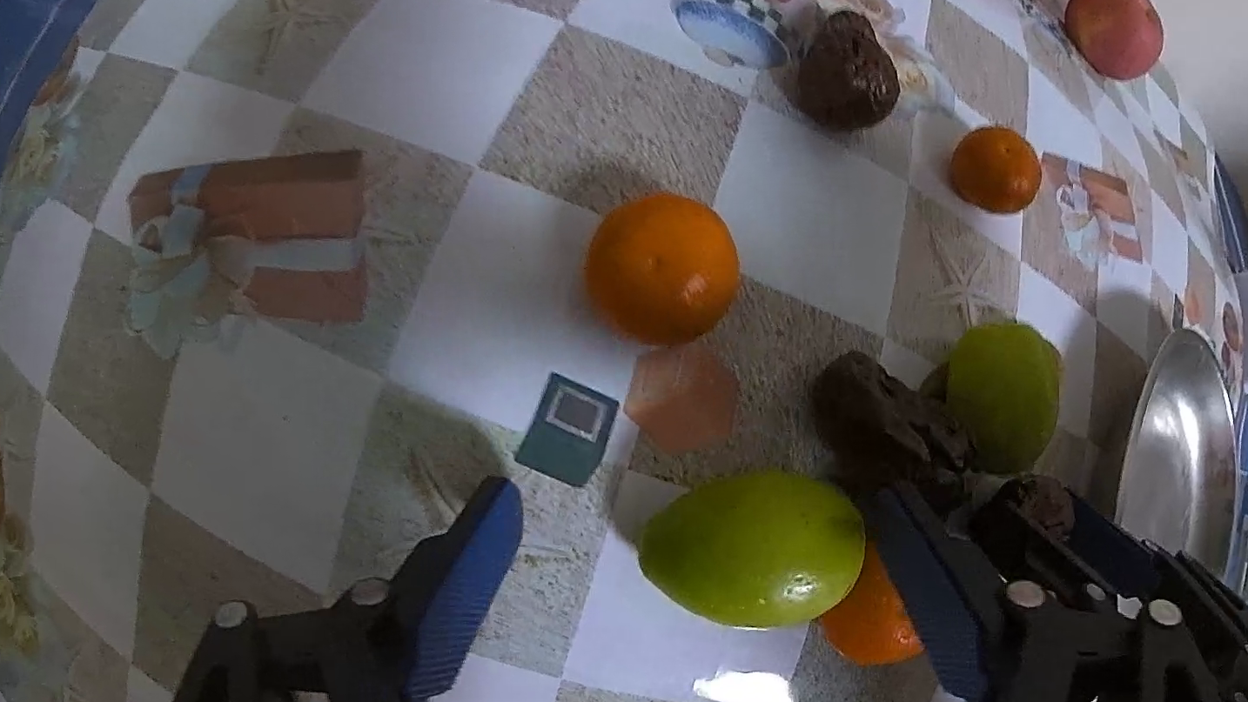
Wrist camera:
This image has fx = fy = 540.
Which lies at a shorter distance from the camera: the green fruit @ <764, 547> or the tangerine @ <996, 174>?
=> The green fruit
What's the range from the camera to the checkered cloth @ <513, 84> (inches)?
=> 5.5 in
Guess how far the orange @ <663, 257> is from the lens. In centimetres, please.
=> 11.5 cm
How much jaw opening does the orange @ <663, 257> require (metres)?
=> 0.035 m
